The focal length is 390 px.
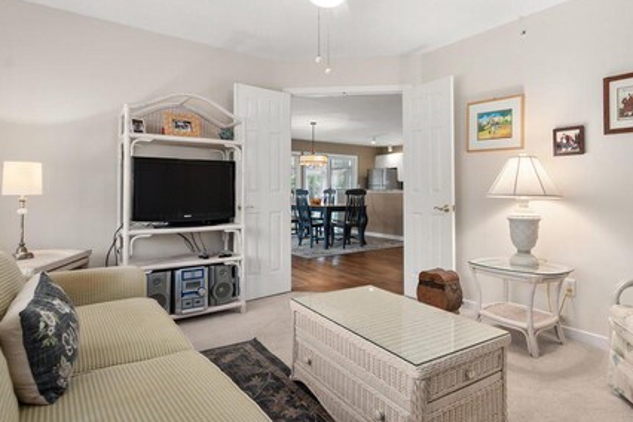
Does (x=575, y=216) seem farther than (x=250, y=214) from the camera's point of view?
No

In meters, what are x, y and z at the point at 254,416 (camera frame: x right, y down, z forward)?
(-0.16, 0.56, 1.15)

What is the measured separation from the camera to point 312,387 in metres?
2.05

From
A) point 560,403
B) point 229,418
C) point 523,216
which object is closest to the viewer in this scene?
point 229,418

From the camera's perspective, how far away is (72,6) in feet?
10.1

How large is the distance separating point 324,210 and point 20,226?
15.1 feet

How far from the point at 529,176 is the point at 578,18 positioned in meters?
1.20

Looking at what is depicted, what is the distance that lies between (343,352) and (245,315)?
1817 millimetres

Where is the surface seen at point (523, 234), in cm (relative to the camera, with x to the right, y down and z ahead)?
(144, 15, 263)

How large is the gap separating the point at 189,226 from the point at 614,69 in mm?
3395

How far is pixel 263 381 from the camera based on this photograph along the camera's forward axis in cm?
230

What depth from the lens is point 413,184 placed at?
382 cm

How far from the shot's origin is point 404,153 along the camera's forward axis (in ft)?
12.7

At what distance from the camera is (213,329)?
3.16m

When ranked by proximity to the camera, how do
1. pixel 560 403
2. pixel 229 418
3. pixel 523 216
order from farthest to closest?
pixel 523 216 > pixel 560 403 > pixel 229 418

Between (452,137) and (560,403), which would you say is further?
(452,137)

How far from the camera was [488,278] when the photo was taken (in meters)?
3.36

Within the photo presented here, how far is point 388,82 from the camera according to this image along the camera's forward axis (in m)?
3.93

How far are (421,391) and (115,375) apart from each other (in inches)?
41.1

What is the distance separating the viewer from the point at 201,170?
11.4ft

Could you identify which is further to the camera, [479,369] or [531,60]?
[531,60]

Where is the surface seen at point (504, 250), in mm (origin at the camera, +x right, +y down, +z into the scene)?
(1558, 317, 3149)

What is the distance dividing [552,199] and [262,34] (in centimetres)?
280
